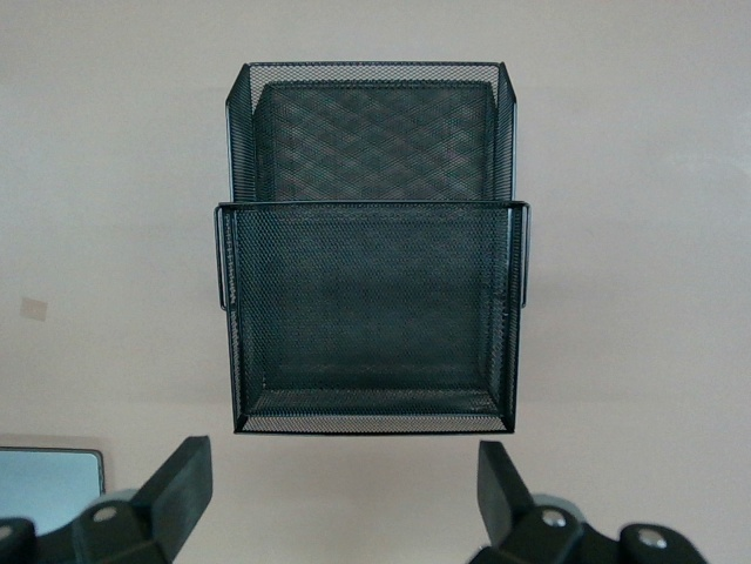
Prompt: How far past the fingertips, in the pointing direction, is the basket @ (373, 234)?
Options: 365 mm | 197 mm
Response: 365 mm

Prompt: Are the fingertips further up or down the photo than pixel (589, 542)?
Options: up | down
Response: up

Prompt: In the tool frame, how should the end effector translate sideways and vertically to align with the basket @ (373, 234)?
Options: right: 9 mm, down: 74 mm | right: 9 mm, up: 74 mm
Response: right: 9 mm, up: 74 mm

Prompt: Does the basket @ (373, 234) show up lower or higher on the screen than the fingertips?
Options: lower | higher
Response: higher

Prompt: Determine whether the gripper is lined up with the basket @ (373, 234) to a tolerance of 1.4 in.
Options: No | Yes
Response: No

